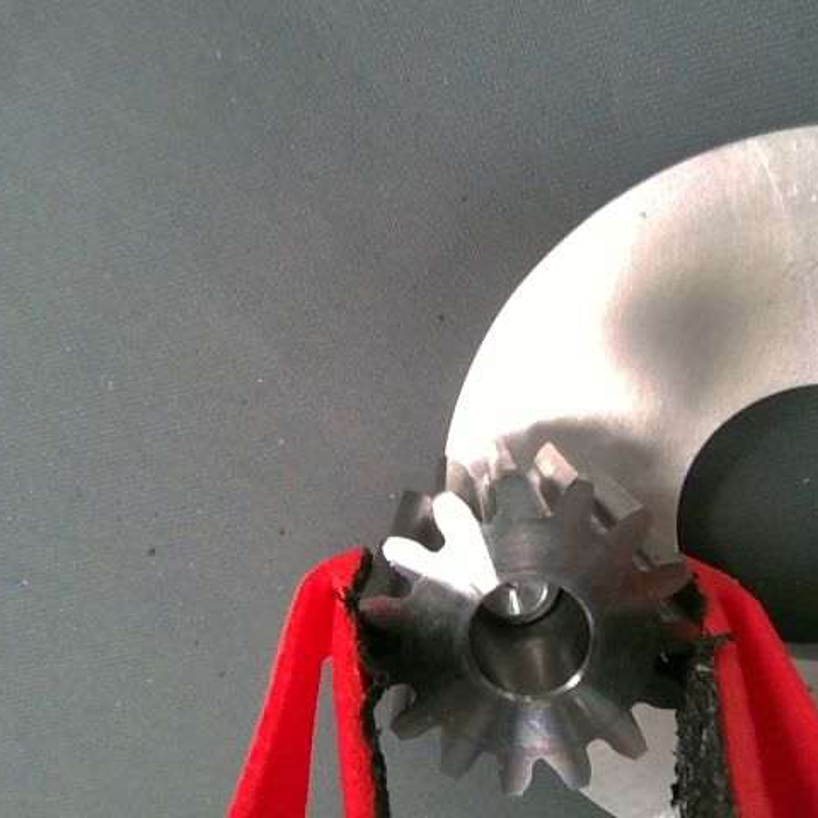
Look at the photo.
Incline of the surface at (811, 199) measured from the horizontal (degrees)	2 deg
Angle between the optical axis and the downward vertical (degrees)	13 deg
